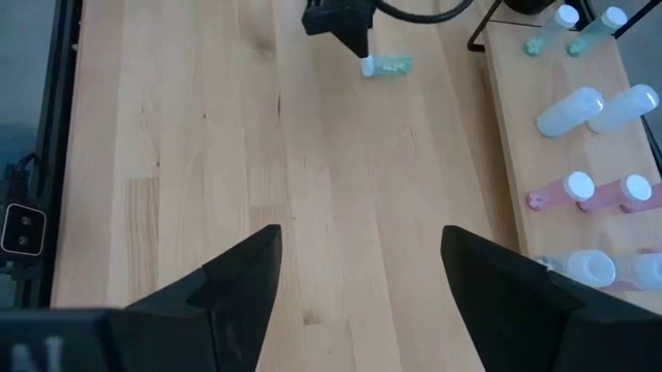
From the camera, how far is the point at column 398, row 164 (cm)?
41
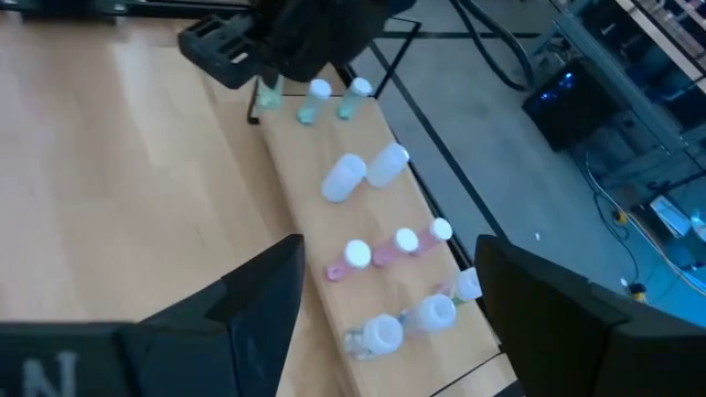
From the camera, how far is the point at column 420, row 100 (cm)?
225
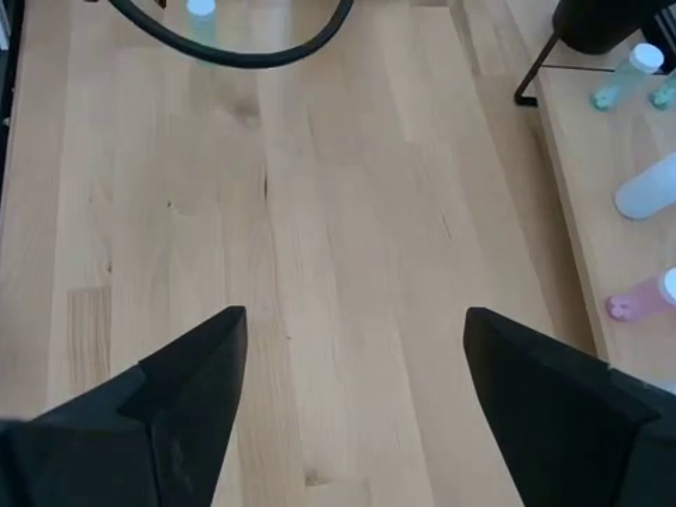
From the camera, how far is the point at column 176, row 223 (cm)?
40
